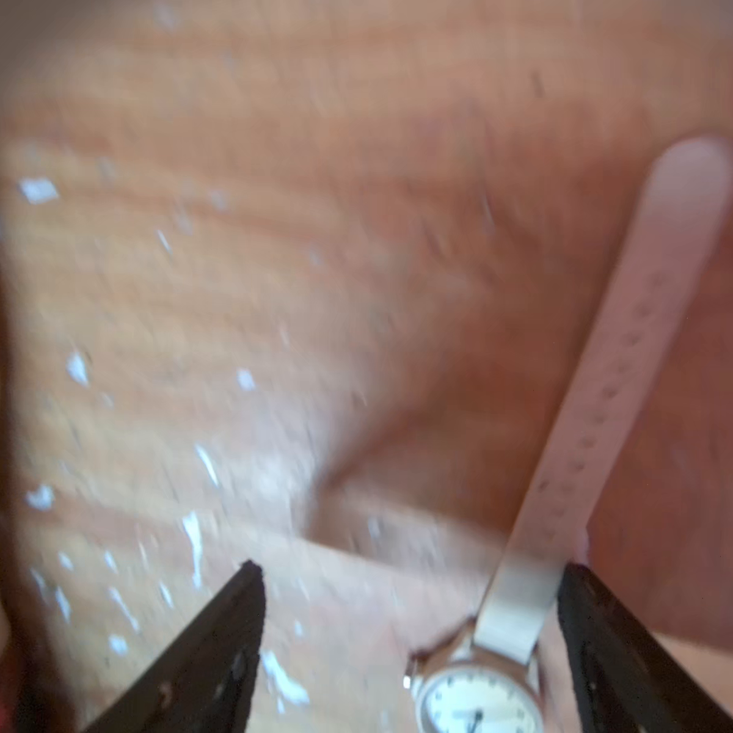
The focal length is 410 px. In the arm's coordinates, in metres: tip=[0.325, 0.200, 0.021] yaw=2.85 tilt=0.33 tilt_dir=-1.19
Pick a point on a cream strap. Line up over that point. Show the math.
Cream strap: at (693, 181)
Spot straight below the gripper: (424, 565)
Error right in the picture ≈ 0.049 m
Error up in the picture ≈ 0.084 m
Picture right, in the arm's axes = (cos(yaw), sin(yaw)) = (cos(2.85), sin(2.85)) = (-0.958, 0.287)
Picture up, in the arm's axes = (-sin(yaw), cos(yaw)) = (-0.287, -0.958)
Move = error right × picture right + error up × picture up = 0.049 × (-0.958, 0.287) + 0.084 × (-0.287, -0.958) = (-0.071, -0.066) m
Goal = tip + move = (0.325, 0.200) + (-0.071, -0.066) = (0.254, 0.134) m
Length of the move = √((-0.071)² + (-0.066)²) = 0.097 m
Lined up already (within 0.02 m)? 0.097 ≥ 0.02, so no
